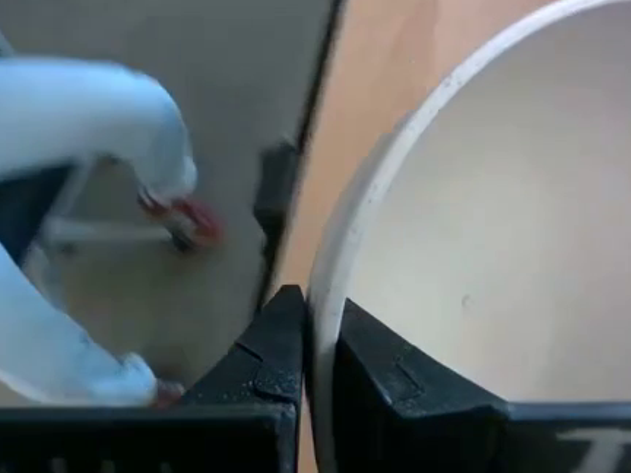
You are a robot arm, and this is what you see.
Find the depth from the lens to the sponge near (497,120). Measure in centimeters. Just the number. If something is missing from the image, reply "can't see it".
can't see it
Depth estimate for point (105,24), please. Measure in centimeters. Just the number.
140.7
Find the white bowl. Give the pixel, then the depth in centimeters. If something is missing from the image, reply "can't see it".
(509,232), 14.6cm
